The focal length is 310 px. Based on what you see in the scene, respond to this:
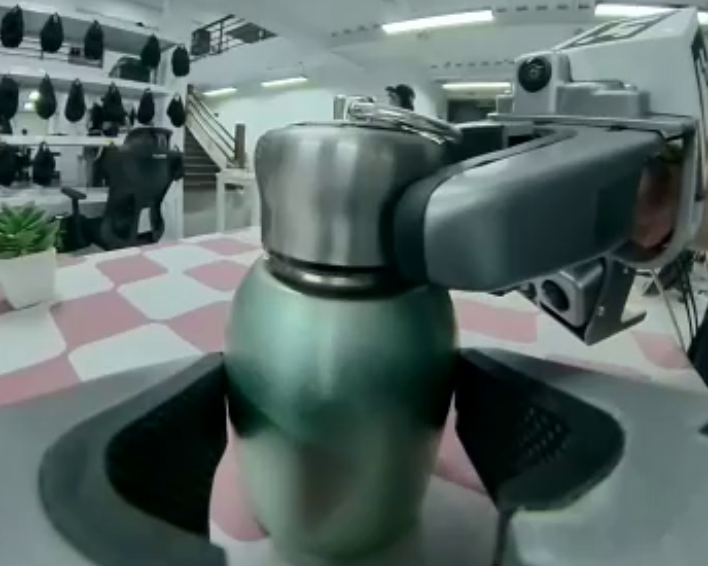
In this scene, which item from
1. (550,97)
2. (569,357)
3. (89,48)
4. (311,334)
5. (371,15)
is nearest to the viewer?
(311,334)

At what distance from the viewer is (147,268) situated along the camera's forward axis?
0.311m

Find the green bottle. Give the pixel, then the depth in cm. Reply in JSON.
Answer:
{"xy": [332, 383], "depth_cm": 8.3}

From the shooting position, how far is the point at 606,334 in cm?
12.7

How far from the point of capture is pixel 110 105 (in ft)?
4.806

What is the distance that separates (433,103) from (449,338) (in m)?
5.352

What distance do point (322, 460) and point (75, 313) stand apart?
9.63 inches

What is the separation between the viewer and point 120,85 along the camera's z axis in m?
1.470

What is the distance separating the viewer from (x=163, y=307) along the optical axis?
0.243 metres

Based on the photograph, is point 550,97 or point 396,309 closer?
point 396,309

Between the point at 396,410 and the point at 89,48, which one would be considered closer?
the point at 396,410

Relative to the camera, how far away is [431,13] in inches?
109.14

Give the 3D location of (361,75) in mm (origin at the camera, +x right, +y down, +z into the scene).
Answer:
(148, -3251, 4161)

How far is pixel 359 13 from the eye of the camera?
9.459ft

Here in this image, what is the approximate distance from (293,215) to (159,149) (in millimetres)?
1862

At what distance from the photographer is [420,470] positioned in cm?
10.3

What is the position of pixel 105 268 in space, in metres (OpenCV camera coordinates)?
(-0.274, -0.003, 0.291)

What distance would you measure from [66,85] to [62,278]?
215.9 centimetres
